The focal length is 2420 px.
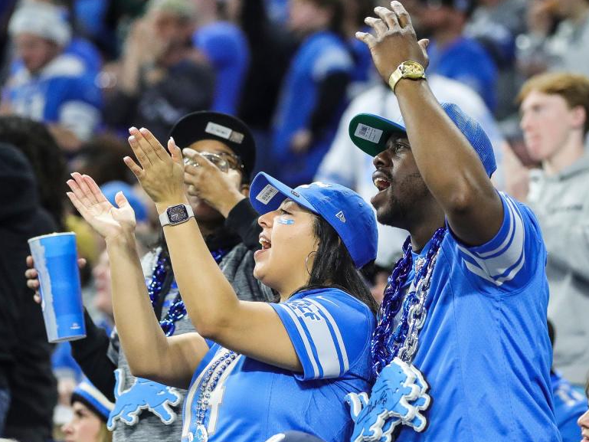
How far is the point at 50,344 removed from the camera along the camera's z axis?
12.3 meters

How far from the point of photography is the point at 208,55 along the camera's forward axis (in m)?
20.5

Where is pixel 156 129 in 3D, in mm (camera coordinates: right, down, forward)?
(-1068, -712, 18781)

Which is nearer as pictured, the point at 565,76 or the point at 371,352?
the point at 371,352

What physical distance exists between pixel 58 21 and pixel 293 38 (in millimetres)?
3006

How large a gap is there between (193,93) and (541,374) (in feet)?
38.6

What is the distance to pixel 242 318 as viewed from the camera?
277 inches

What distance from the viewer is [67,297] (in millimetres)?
8646

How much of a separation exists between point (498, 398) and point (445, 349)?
0.26 meters

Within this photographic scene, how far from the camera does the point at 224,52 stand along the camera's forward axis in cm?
2060

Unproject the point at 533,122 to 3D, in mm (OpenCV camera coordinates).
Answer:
(1225, -502, 12426)

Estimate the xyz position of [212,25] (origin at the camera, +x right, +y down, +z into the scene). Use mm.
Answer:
(-707, -1685, 20909)

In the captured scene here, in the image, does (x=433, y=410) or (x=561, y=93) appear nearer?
(x=433, y=410)

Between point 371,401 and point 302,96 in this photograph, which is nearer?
point 371,401

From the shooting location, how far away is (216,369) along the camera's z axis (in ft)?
25.4

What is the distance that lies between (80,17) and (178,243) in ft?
60.0

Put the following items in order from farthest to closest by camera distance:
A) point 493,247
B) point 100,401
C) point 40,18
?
1. point 40,18
2. point 100,401
3. point 493,247

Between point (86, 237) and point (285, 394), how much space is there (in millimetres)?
8573

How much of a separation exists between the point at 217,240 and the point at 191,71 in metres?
9.67

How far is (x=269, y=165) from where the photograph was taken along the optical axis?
809 inches

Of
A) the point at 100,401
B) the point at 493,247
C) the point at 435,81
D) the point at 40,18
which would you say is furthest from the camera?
the point at 40,18

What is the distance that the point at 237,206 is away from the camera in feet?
29.0

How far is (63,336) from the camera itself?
856 centimetres
